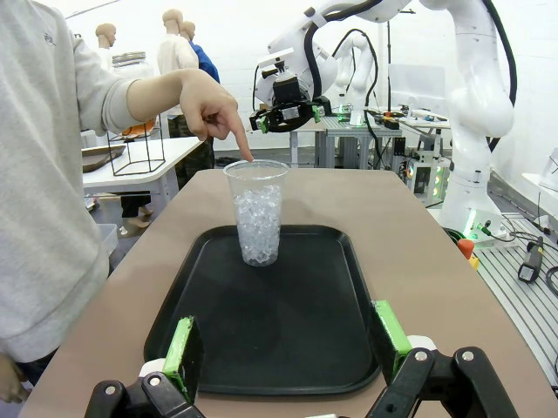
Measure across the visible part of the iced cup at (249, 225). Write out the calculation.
Actual size ≈ 15.4 cm
Endpoints: (245, 261), (257, 161)
Apparent size = √((257 - 245)² + (261 - 161)²) = 101 px
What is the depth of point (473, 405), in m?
0.07
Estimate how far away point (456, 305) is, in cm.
37.9
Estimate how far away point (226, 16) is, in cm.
341.1
